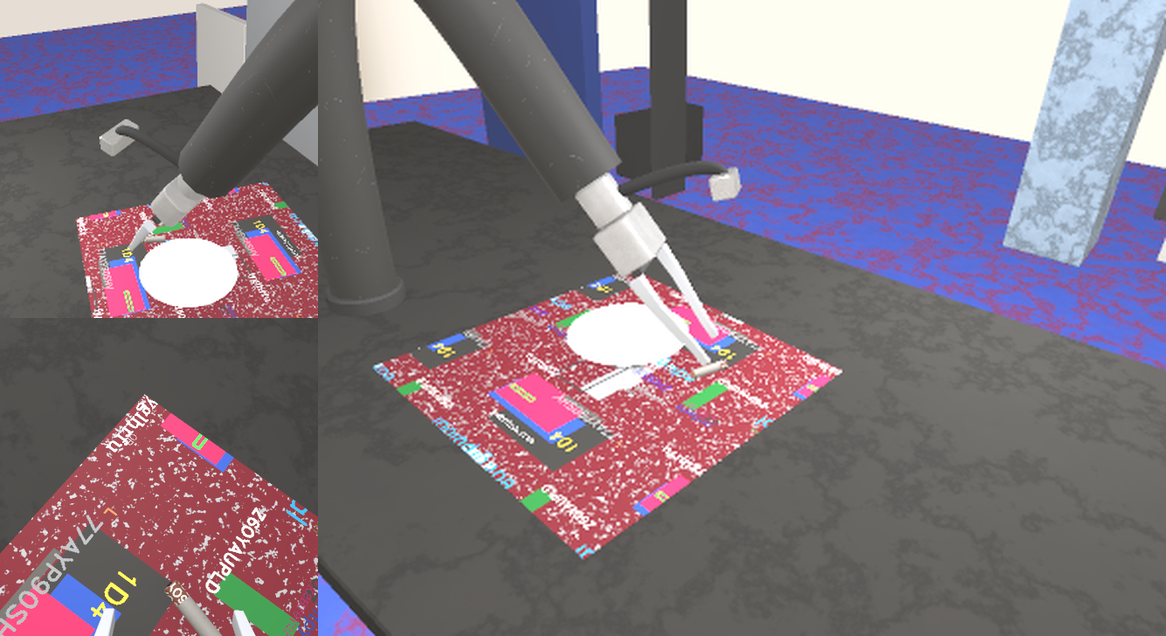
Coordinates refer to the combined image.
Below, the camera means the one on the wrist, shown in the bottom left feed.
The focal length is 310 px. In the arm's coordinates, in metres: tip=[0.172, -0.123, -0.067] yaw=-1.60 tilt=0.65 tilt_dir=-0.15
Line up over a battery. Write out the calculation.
Battery: pixel (194, 614)
Where the gripper would land, going straight down: (168, 615)
Offset right in the image ≈ 0.014 m
Offset up in the image ≈ 0.001 m
Image right, in the arm's axes = (cos(yaw), sin(yaw)) = (cos(-1.60), sin(-1.60)) = (-0.029, -1.000)
Image up, in the arm's axes = (-sin(yaw), cos(yaw)) = (1.000, -0.029)
Move = offset right × image right + offset up × image up = 0.014 × (-0.029, -1.000) + 0.001 × (1.000, -0.029) = (0.001, -0.014) m
Goal = tip + move = (0.172, -0.123) + (0.001, -0.014) = (0.173, -0.137) m
Distance to move = √(0.001² + (-0.014)²) = 0.014 m
Lined up before the move (within 0.02 m)? 0.014 < 0.02, so yes
